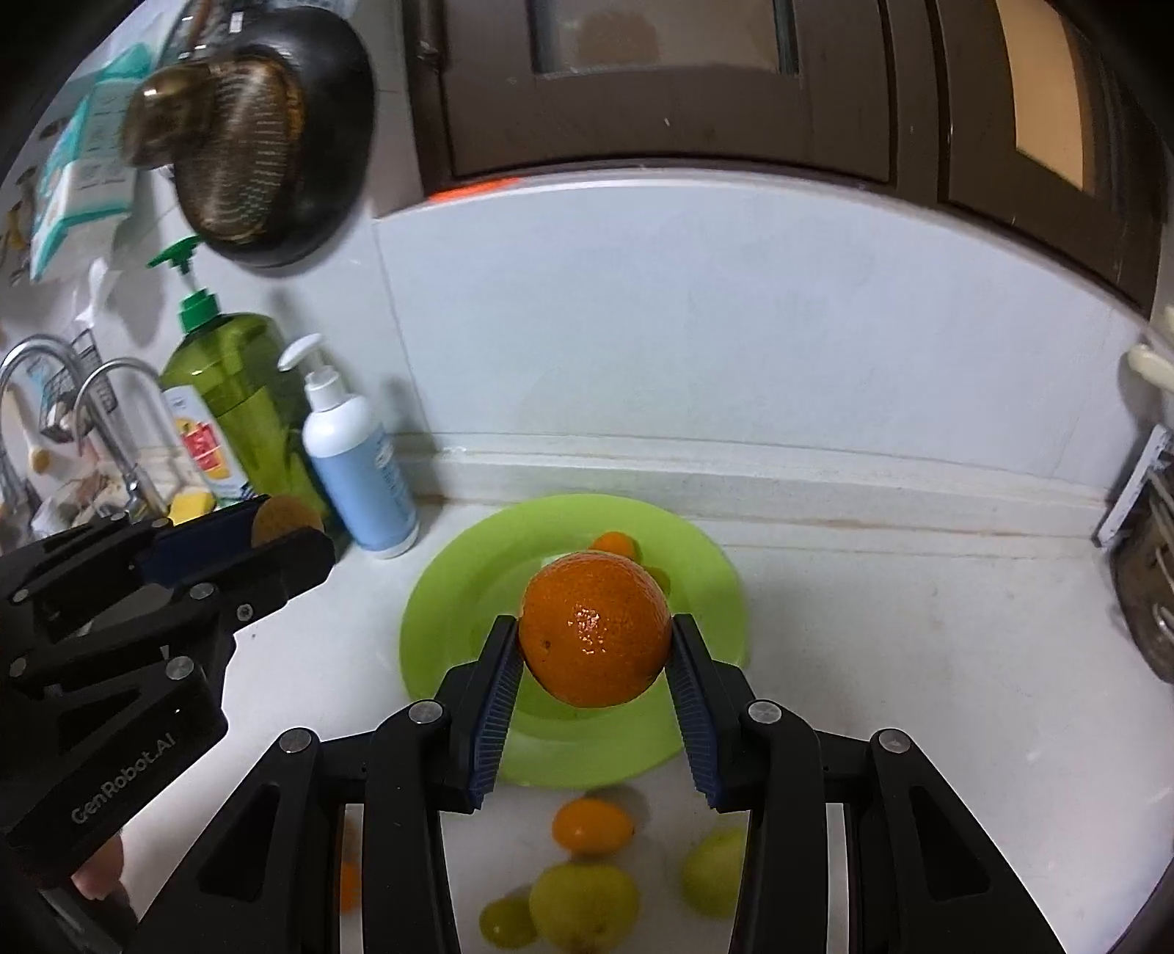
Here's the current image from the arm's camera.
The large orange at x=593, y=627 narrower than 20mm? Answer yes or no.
No.
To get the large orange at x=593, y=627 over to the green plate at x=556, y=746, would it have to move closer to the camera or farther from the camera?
farther
